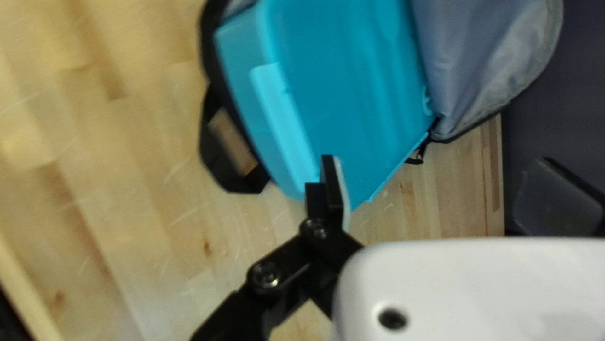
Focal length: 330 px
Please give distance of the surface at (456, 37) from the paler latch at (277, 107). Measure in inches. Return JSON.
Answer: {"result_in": 7.9}
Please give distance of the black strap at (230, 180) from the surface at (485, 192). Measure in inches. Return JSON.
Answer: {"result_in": 21.4}
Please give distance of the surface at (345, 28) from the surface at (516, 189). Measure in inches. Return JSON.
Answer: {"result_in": 30.3}
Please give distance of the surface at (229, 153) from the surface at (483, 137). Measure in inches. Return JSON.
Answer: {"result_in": 19.9}
